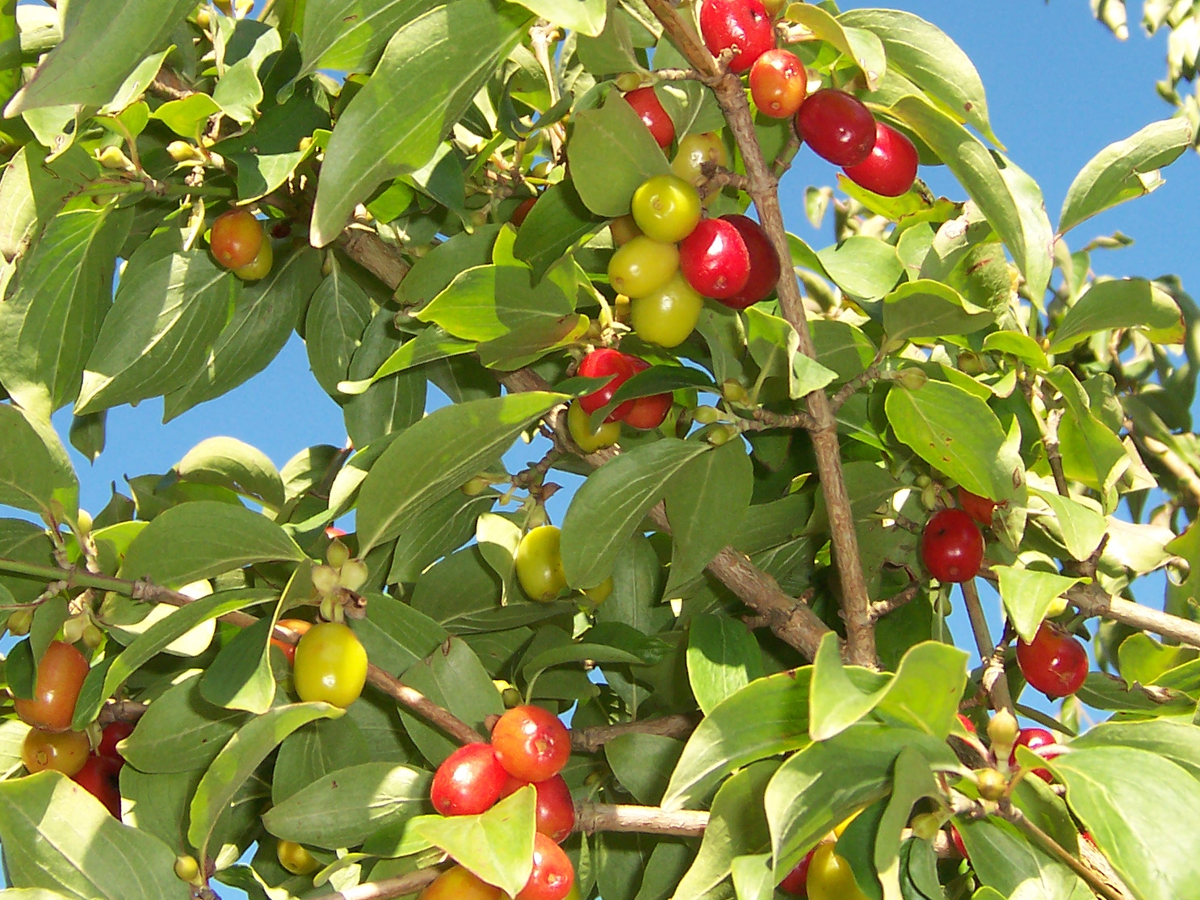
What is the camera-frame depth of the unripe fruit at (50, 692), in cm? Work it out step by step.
Edge pixels: (65, 642), (38, 728)
Physical size across the line of sight ≈ 2.0 cm
Size in the image = sqrt((65 - 38)^2 + (728 - 642)^2) = 90 px
Focal length ≈ 2150 px
Distance = focal length * physical size / size in the image = 2150 * 2.0 / 90 = 47.8 cm
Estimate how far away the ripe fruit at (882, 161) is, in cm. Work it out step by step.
Edge pixels: (904, 135), (867, 190)
Physical size across the line of sight ≈ 1.6 cm
Size in the image = sqrt((904 - 867)^2 + (190 - 135)^2) = 66 px
Distance = focal length * physical size / size in the image = 2150 * 1.6 / 66 = 52.1 cm
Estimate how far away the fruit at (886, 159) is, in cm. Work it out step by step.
Edge pixels: (902, 134), (864, 189)
Physical size across the line of sight ≈ 1.6 cm
Size in the image = sqrt((902 - 864)^2 + (189 - 134)^2) = 67 px
Distance = focal length * physical size / size in the image = 2150 * 1.6 / 67 = 51.3 cm
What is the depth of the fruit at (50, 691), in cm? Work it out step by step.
Edge pixels: (66, 642), (39, 728)
Physical size across the line of sight ≈ 2.0 cm
Size in the image = sqrt((66 - 39)^2 + (728 - 642)^2) = 90 px
Distance = focal length * physical size / size in the image = 2150 * 2.0 / 90 = 47.8 cm
